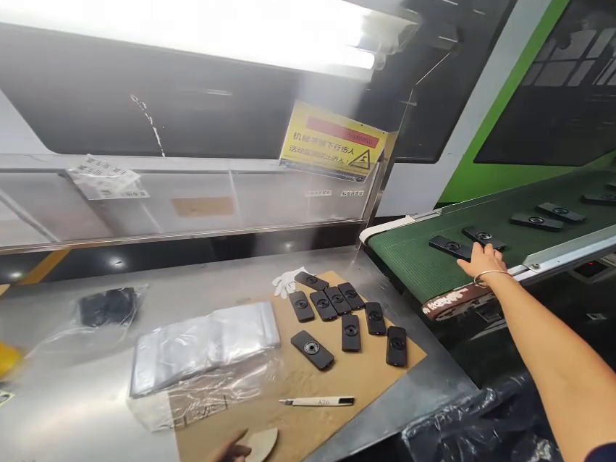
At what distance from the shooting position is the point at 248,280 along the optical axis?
81.5 centimetres

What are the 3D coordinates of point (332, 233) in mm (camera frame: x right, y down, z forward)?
(176, 22, 1571)

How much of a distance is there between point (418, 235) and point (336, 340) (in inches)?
17.93

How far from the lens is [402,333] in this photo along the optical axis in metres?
0.607

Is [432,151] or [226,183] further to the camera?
[432,151]

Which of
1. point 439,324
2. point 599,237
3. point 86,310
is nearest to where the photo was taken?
point 599,237

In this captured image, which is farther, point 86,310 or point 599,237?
point 86,310

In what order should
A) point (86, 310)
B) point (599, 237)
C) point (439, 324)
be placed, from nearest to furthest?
point (599, 237) → point (86, 310) → point (439, 324)

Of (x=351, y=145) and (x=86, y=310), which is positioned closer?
(x=351, y=145)

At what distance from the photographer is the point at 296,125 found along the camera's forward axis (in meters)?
0.582

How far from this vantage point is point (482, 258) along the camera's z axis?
0.424 m

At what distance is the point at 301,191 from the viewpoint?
73.1 centimetres

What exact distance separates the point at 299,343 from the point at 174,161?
664mm

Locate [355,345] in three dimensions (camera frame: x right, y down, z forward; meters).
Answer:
(0.128, 0.402, 0.589)

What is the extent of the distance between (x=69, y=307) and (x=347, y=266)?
81.6 cm

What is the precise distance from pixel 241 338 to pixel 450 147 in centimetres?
100.8

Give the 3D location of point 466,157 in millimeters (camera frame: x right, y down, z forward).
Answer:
(604, -371, 799)

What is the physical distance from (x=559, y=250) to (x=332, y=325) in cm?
64.2

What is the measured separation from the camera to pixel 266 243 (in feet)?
5.042

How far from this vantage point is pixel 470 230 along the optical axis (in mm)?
620

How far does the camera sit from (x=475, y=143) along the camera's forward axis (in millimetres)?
764

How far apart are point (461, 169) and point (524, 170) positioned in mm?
281

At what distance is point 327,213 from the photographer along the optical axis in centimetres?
82.9
